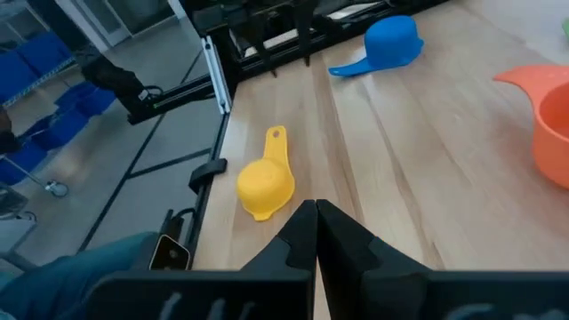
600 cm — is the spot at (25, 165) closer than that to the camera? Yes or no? yes
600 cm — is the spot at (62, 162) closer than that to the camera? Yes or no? yes
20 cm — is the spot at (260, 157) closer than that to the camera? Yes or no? no
